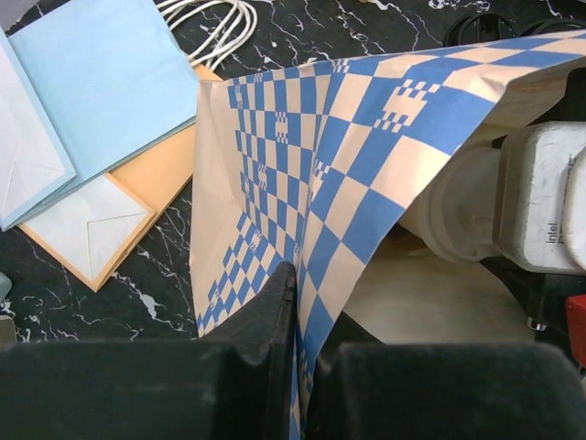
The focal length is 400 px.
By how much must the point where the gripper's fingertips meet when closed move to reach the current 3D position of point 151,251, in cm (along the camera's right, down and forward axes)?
(-15.3, 1.5, 28.1)

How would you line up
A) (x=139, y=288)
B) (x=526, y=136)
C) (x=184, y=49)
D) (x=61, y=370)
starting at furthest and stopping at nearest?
1. (x=184, y=49)
2. (x=139, y=288)
3. (x=526, y=136)
4. (x=61, y=370)

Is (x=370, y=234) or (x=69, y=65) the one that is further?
(x=69, y=65)

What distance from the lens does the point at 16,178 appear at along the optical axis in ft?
1.399

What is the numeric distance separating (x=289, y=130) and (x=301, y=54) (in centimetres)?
35.0

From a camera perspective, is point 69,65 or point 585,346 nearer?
point 585,346

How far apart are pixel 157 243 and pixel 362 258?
384 mm

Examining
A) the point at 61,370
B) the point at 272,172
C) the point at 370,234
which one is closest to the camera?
the point at 61,370

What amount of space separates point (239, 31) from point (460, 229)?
352 mm

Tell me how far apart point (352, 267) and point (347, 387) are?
0.053 metres

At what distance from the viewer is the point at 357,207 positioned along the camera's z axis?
89 millimetres

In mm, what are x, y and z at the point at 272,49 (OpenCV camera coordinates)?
(-24, -197, 461)

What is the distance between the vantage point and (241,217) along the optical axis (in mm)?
208

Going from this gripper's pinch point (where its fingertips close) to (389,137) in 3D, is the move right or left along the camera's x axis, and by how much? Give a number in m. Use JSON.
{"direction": "right", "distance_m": 0.021}

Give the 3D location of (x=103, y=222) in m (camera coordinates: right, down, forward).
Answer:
(-0.204, 0.003, 0.428)

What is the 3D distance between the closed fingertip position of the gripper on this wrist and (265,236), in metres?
0.033

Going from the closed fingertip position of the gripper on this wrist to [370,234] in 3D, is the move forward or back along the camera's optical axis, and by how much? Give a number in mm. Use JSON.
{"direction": "back", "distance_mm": 67}

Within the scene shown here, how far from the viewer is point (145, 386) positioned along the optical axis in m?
0.031

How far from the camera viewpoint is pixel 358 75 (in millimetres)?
107

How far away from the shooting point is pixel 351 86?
0.355ft

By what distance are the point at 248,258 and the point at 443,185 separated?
13.9 centimetres

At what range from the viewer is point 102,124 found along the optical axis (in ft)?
1.433

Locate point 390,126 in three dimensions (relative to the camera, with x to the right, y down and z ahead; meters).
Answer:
(0.022, -0.021, 0.089)

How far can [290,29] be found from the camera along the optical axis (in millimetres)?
464

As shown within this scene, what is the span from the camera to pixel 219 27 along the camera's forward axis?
459mm

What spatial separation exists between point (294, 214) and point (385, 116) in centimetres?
6.0

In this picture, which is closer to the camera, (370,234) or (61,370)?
(61,370)
